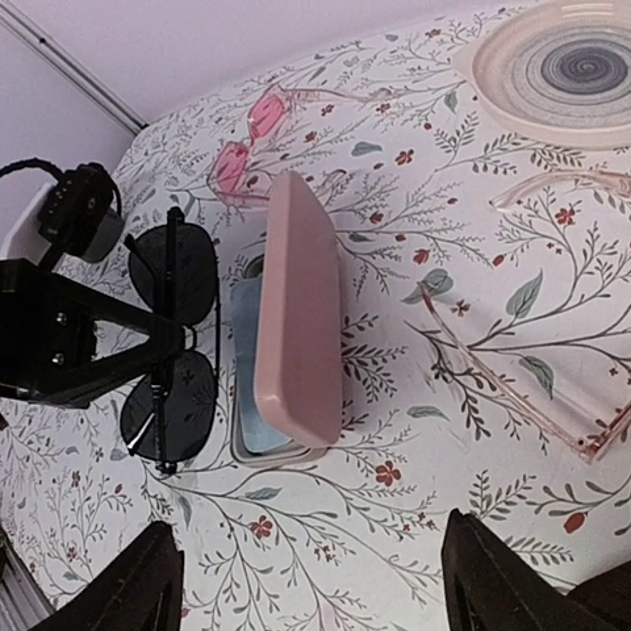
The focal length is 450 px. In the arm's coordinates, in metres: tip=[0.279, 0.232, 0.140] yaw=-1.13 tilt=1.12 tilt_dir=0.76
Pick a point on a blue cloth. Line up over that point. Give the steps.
Blue cloth: at (260, 439)
Where the gripper would land: (463, 547)
Offset right in the picture ≈ -0.119 m
Offset up in the picture ≈ 0.080 m
Picture right, in the arm's axes = (cos(yaw), sin(yaw)) = (cos(-1.13), sin(-1.13)) = (0.427, -0.904)
Picture up, in the arm's axes = (-sin(yaw), cos(yaw)) = (0.904, 0.427)
Move = offset right · picture right + offset up · picture up = -0.119 · (0.427, -0.904) + 0.080 · (0.904, 0.427) = (0.022, 0.142) m
Goal = tip + move = (0.279, 0.232) + (0.022, 0.142) = (0.301, 0.374) m
Distance to move = √(0.022² + 0.142²) = 0.144 m
Lined up before moving (within 0.02 m)? 0.144 ≥ 0.02, so no
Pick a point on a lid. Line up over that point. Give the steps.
Lid: at (299, 338)
Where the gripper would land: (463, 547)
Offset right in the picture ≈ -0.047 m
Offset up in the picture ≈ 0.102 m
Picture right, in the arm's axes = (cos(yaw), sin(yaw)) = (cos(-1.13), sin(-1.13)) = (0.427, -0.904)
Picture up, in the arm's axes = (-sin(yaw), cos(yaw)) = (0.904, 0.427)
Move = offset right · picture right + offset up · picture up = -0.047 · (0.427, -0.904) + 0.102 · (0.904, 0.427) = (0.072, 0.086) m
Goal = tip + move = (0.279, 0.232) + (0.072, 0.086) = (0.351, 0.318) m
Distance to move = √(0.072² + 0.086²) = 0.112 m
Lined up before moving (within 0.02 m)? 0.112 ≥ 0.02, so no
